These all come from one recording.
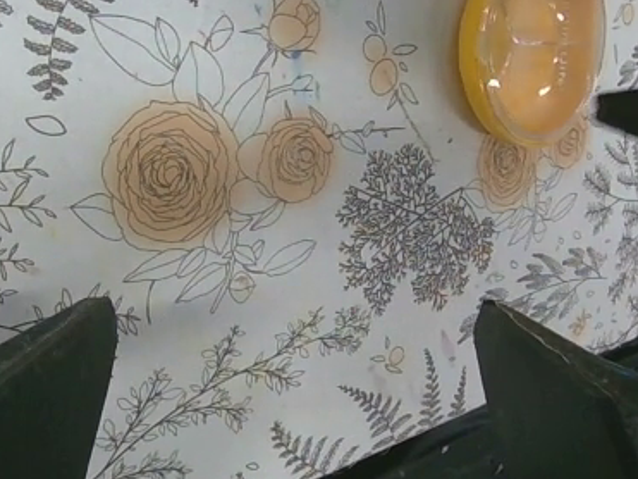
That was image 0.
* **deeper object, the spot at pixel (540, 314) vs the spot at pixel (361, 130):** spot at pixel (540, 314)
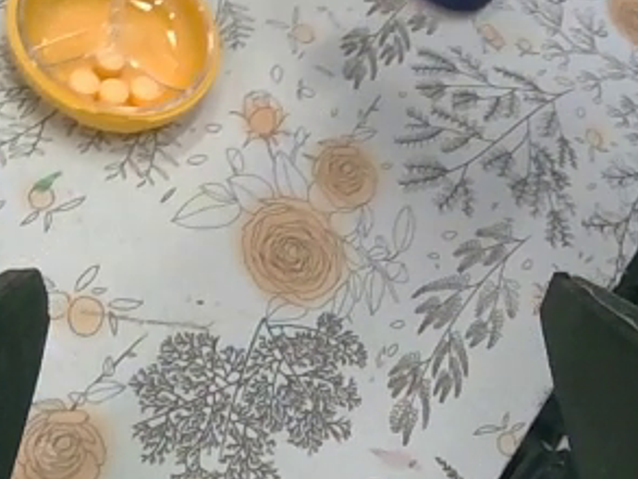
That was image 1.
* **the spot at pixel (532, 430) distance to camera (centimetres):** 32
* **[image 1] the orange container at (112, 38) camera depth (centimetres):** 30
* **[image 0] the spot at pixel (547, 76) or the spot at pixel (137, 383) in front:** spot at pixel (137, 383)
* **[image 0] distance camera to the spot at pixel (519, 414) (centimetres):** 12
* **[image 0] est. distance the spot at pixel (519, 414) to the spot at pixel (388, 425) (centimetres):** 14
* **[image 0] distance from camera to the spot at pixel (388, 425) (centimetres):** 26
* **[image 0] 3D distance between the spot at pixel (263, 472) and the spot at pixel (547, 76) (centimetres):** 18
